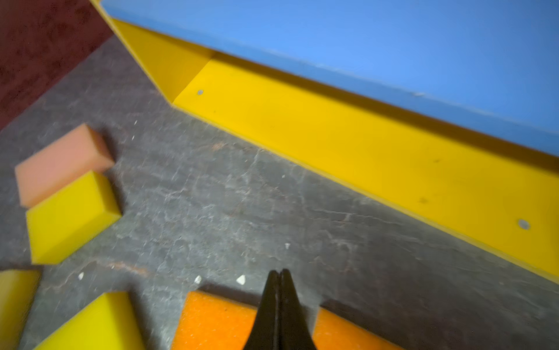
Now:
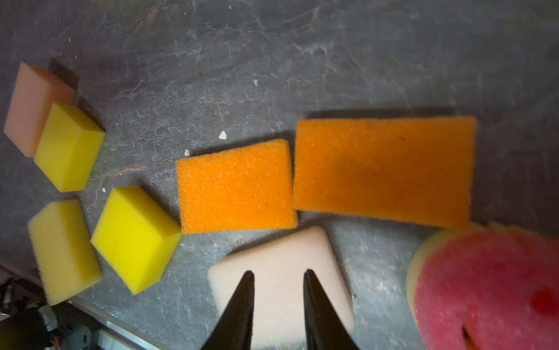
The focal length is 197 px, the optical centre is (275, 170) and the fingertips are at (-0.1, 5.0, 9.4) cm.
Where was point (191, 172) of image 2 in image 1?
[199, 314]
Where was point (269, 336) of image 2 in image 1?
out of view
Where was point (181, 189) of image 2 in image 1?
[180, 328]
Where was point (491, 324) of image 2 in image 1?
out of view
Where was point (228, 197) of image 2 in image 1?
out of view
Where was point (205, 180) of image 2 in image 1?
[211, 331]
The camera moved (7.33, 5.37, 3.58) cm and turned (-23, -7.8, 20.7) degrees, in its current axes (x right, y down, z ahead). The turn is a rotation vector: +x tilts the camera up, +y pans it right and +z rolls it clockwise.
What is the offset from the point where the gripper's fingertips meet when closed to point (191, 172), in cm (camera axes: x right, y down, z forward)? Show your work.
Same point in image 1: (199, 314)
Lens distortion: small
With the camera's turn undone = (199, 314) rotated by (23, 7.8, -20.7) degrees = (270, 224)
Shift in x = 270 - 191 = 79 px
Pixels from centre = 270 - 275 = -5 px
Depth = (focal length * move right - pixels from centre * move ahead) / shift = (197 * 7.33 - (-5) * 3.58) / 79 = (1444.01 - (-17.9)) / 79 = 1461.91 / 79 = 18.5 cm
Right of the camera = (x - centre x) * depth / focal length = (191 - 275) * 18.5 / 197 = -7.9 cm
Down from the camera = (y - centre y) * depth / focal length = (172 - 170) * 18.5 / 197 = 0.2 cm
Offset = (right, down, depth) - fingertips = (-7.9, 0.2, 18.5) - (-0.1, 5.0, 9.4) = (-7.8, -4.8, 9.1) cm
If I closed now, would that point be between the fingertips? no
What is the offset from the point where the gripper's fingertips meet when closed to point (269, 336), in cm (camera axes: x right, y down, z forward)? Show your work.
Same point in image 1: out of view, so can't triangulate
Depth ≈ 15.8 cm
Right of the camera ≈ -0.4 cm
Down from the camera ≈ 12.5 cm
Offset = (right, down, depth) - fingertips = (-0.4, 12.5, 15.8) - (-0.1, 5.0, 9.4) = (-0.3, 7.5, 6.4) cm
If I closed now, would that point be between the fingertips? no
